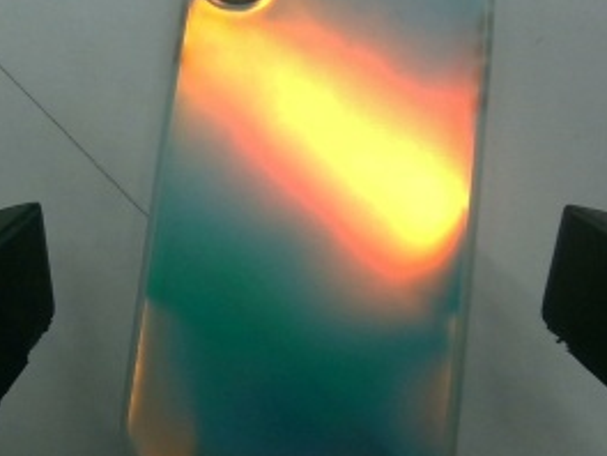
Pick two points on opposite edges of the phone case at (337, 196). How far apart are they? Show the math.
Physical size ≈ 7.9 cm
Opposite edges: (155, 180), (475, 209)
Apparent size = √((475 - 155)² + (209 - 180)²) = 321 px
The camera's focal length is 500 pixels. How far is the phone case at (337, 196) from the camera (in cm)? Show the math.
Depth = focal length × physical size / apparent size = 500 × 7.9 / 321 = 12.3 cm
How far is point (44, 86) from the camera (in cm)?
13.1
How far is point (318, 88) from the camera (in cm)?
12.6
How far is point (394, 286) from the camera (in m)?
0.119
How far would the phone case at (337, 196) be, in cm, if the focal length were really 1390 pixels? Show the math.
Depth = focal length × physical size / apparent size = 1390 × 7.9 / 321 = 34.2 cm
